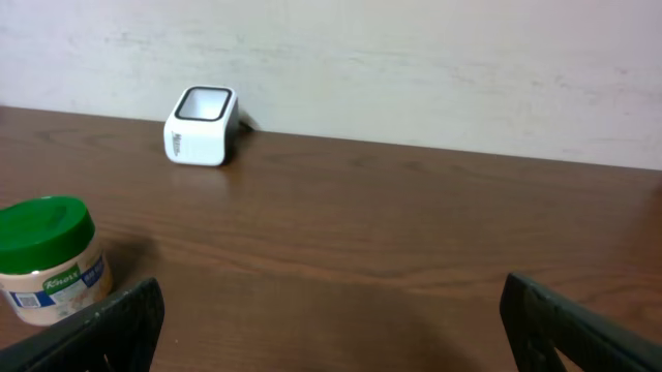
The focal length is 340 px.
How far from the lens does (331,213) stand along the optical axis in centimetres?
41.3

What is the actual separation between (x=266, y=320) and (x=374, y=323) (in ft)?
0.296

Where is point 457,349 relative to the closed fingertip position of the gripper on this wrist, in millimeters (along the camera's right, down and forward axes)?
(103, 96, 170)

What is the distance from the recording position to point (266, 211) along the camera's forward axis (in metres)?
0.406

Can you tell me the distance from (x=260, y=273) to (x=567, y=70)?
1.816 feet

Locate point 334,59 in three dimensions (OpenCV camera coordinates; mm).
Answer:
(11, -205, 548)

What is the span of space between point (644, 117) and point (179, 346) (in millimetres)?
737

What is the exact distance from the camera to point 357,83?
564 millimetres

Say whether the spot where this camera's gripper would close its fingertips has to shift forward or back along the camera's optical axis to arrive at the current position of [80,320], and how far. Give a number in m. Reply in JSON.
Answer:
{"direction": "back", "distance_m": 0.025}

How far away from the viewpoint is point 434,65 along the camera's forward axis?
53.8 centimetres

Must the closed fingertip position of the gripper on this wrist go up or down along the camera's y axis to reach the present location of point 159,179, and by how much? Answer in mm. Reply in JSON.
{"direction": "up", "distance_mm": 42}

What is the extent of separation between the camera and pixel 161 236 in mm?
355

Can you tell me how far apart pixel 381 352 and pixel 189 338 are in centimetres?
14.8

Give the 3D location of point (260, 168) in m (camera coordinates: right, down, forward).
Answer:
(-0.100, -0.023, 0.497)

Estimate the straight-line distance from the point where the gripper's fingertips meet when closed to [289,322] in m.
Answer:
0.200

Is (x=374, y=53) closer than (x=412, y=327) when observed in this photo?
No

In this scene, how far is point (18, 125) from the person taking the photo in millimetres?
573

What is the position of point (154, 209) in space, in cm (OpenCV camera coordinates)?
(-20.5, 2.9, 39.5)

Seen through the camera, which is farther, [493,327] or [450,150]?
[450,150]

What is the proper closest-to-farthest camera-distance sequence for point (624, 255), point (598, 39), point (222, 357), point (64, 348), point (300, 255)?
point (64, 348) < point (222, 357) < point (300, 255) < point (624, 255) < point (598, 39)

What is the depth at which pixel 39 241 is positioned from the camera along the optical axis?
22.2 cm

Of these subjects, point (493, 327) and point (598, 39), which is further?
point (598, 39)

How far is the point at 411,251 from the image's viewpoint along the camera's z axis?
0.362m

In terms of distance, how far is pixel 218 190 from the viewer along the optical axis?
43.7 cm

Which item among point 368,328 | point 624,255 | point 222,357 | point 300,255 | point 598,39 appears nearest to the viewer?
point 222,357

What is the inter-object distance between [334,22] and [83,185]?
42.3 centimetres

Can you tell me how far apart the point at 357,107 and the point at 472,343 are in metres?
0.416
